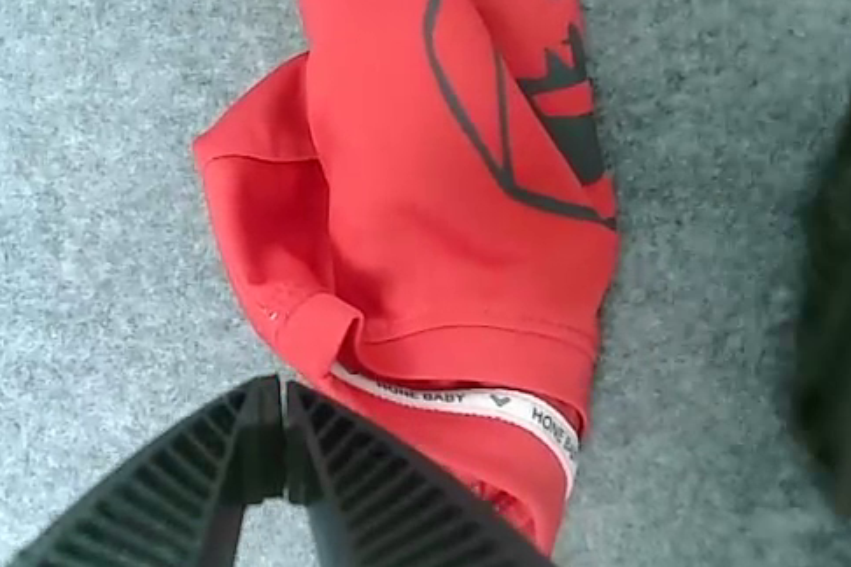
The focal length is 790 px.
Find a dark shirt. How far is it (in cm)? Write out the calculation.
Position in the image: (848, 317)
Edge pixels: (839, 128), (839, 513)
Apparent size = 513 − 128 = 385 px
Actual size ≈ 12.3 cm
Distance = focal length × actual size / apparent size = 790 × 12.3 / 385 = 25.2 cm
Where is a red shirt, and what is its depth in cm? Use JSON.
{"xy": [445, 177], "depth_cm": 21.1}
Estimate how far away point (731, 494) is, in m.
0.26
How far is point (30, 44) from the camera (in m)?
0.28
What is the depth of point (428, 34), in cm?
20.4
